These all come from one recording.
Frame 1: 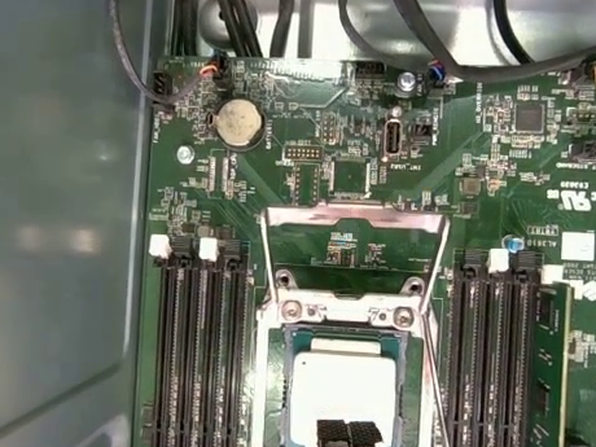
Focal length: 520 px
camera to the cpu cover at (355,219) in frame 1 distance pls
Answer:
approximately 21.8 centimeters
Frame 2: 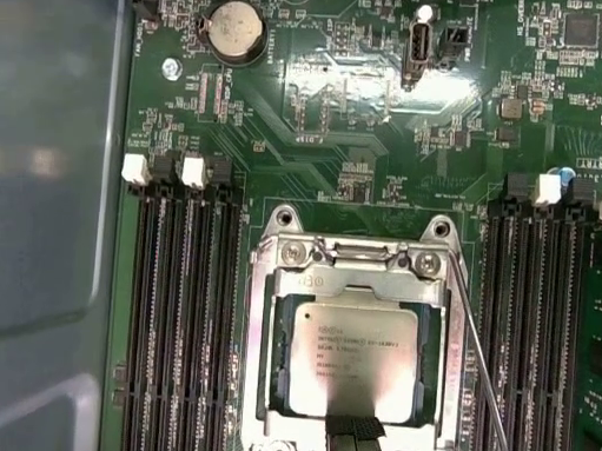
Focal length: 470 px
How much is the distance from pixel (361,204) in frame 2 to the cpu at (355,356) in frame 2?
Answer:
approximately 5.3 centimeters
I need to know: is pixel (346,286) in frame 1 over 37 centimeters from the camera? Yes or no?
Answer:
no
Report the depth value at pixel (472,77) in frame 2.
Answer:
approximately 16.5 centimeters
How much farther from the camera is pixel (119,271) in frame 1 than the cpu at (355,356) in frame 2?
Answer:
5.4 centimeters
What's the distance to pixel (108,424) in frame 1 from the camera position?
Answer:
approximately 20.8 centimeters
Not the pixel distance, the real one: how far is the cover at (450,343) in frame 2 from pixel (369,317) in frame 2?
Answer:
approximately 3.0 centimeters
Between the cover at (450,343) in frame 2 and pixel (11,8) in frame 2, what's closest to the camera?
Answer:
pixel (11,8) in frame 2
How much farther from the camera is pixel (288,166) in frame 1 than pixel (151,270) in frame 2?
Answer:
5.3 centimeters
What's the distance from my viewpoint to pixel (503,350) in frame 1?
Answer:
approximately 20.9 centimeters
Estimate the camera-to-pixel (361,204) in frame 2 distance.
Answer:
approximately 16.7 centimeters
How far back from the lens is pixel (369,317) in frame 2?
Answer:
approximately 15.7 centimeters
